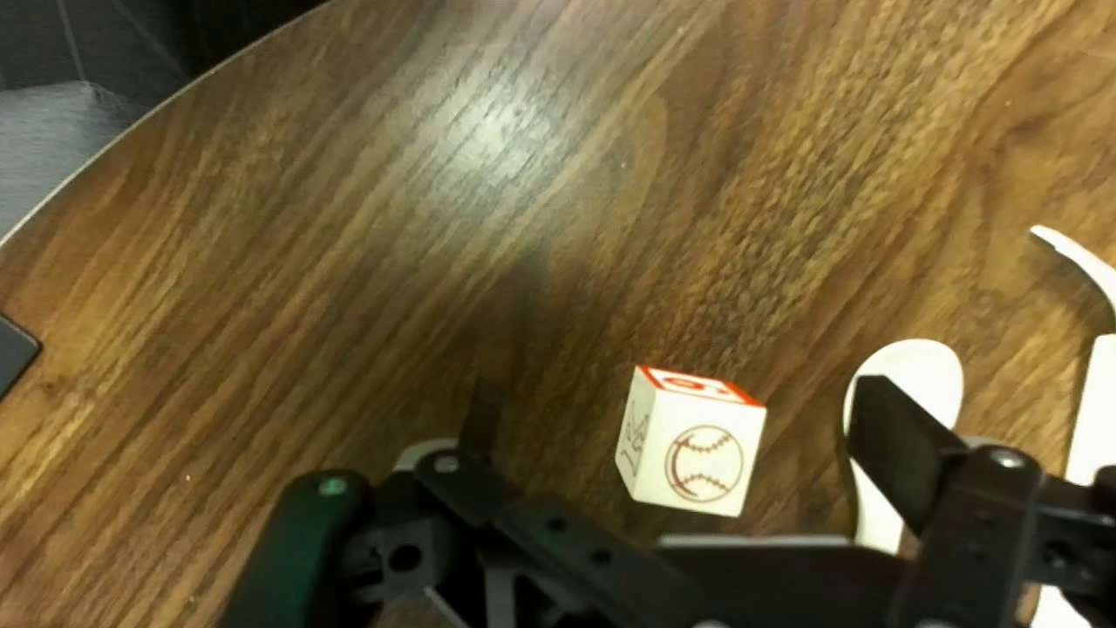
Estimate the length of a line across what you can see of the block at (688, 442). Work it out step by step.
Actual size: about 3.7 cm
Edges: (674, 506), (703, 378)
Size in pixels = sqrt((703 - 674)^2 + (506 - 378)^2) = 131 px
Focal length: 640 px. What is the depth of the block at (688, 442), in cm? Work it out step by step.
Distance from the camera = focal length * actual size / size in pixels = 640 * 3.7 / 131 = 18.1 cm
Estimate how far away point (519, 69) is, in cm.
17.5
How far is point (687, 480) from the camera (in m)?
0.17
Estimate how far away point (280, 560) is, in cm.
9.1
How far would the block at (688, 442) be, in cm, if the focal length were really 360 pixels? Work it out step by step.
Distance from the camera = focal length * actual size / size in pixels = 360 * 3.7 / 131 = 10.2 cm
